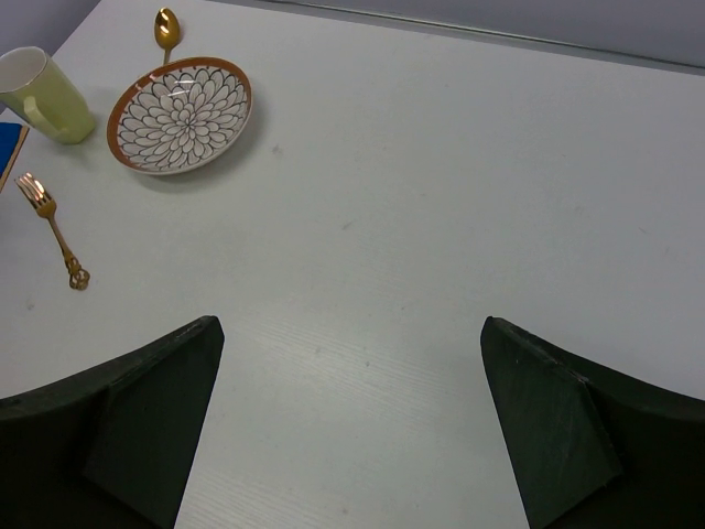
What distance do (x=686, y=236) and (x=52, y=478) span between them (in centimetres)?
54.2

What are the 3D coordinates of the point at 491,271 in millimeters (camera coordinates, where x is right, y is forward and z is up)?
(149, 450, -9)

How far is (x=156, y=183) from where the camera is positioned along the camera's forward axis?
1.871 feet

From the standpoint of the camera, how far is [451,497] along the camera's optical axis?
1.216ft

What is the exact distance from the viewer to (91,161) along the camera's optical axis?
606mm

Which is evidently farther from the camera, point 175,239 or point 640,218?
point 175,239

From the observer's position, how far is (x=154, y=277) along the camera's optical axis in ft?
1.67

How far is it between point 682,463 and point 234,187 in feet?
1.77

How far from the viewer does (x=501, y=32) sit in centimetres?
61.1

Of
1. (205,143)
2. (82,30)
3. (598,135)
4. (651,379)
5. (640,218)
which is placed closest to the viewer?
(651,379)

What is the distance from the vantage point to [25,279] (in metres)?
0.54

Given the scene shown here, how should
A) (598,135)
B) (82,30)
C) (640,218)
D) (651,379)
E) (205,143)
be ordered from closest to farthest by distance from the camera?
(651,379)
(640,218)
(598,135)
(205,143)
(82,30)

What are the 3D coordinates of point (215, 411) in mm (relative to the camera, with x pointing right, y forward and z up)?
(-133, 431, -148)

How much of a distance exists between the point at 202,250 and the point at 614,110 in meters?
0.52

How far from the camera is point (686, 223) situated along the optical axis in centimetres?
44.4

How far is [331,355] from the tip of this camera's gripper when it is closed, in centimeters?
29.9

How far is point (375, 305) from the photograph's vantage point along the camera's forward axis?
0.45 m

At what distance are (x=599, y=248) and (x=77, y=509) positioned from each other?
0.48 metres

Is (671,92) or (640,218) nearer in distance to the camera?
(640,218)

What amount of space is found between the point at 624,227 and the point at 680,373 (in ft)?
0.50

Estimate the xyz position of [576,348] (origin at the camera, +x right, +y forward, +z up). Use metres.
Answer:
(0.215, 0.407, -0.081)

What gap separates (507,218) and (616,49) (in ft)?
1.04

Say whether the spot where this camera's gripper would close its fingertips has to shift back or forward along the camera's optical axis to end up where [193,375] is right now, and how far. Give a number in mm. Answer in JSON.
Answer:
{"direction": "back", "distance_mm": 26}

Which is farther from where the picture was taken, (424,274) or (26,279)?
(26,279)

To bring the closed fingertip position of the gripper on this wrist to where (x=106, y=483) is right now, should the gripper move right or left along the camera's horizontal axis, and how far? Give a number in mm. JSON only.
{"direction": "left", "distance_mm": 46}

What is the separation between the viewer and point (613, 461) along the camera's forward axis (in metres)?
0.07

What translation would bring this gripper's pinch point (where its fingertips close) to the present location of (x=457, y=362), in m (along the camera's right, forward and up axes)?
(0.105, 0.268, -0.075)
